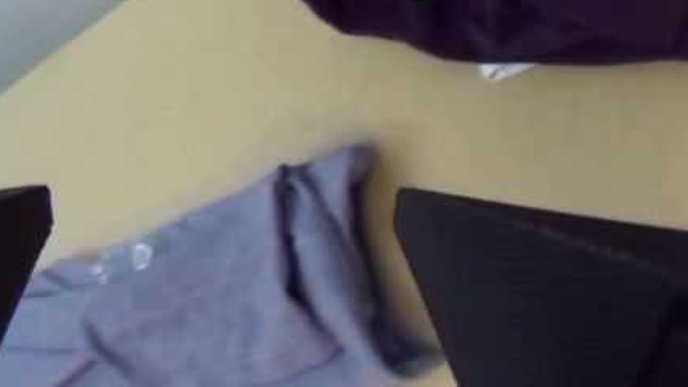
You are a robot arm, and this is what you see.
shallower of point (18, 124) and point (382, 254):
point (382, 254)
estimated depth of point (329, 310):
32.7 cm
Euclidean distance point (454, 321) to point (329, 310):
23.8 cm
